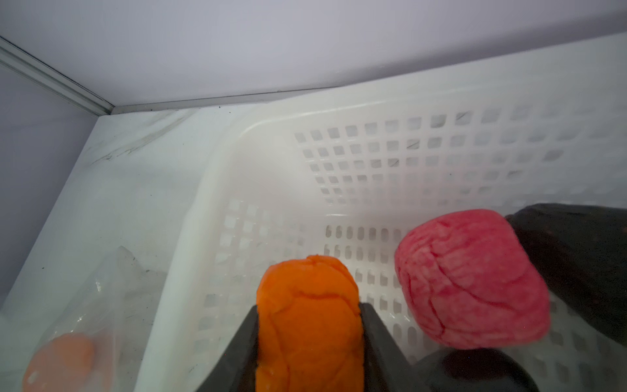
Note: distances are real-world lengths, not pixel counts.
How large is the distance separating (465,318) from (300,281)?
0.08 metres

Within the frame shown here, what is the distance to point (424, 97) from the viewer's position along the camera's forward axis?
100 millimetres

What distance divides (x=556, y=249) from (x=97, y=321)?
0.45 metres

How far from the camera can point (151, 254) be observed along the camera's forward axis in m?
0.28

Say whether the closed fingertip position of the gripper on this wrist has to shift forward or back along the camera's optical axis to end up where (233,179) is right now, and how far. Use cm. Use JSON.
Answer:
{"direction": "forward", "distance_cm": 3.7}

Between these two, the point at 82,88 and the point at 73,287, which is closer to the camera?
the point at 73,287

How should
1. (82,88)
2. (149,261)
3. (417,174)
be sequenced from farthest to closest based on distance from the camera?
(82,88), (149,261), (417,174)

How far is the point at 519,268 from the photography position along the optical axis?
0.309 ft

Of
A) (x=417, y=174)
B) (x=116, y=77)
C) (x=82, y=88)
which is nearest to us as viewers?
(x=417, y=174)

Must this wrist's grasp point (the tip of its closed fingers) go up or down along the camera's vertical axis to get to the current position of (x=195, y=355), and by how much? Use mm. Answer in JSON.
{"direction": "down", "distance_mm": 26}

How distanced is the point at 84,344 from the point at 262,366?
12.94 inches

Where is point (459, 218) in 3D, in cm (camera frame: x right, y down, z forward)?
(7.5, 1.3, 11.0)

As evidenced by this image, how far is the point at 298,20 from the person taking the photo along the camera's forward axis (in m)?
0.21

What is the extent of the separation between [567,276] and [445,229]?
59mm

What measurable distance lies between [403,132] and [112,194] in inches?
17.53

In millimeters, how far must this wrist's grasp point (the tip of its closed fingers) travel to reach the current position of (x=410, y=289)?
57

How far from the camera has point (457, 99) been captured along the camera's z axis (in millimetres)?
97

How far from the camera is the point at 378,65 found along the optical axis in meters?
0.23

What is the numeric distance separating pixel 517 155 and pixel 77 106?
2.355ft

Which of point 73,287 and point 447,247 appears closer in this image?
point 447,247

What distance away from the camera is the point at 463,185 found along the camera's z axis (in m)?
0.14

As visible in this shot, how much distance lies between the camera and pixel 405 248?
11.9cm

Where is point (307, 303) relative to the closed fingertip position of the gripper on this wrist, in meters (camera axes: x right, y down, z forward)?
(0.000, -0.013, -0.018)

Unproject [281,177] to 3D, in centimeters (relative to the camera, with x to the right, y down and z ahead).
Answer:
(-2.0, -0.8, 15.6)

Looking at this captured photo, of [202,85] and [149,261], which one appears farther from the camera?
[202,85]

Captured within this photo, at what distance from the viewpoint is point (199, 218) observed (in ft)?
0.40

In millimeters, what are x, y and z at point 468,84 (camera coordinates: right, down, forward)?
(67, -42, 93)
